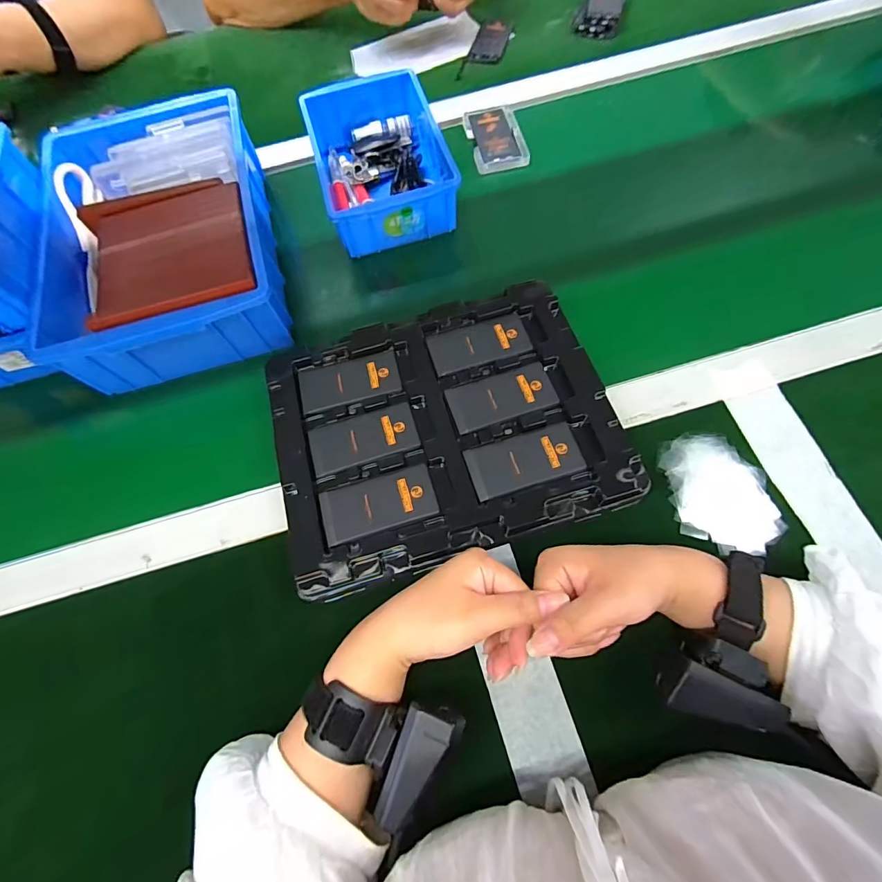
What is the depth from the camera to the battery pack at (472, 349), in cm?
39.0
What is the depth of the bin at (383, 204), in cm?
48.6
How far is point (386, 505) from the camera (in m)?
0.339
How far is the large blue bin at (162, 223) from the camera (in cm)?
45.4
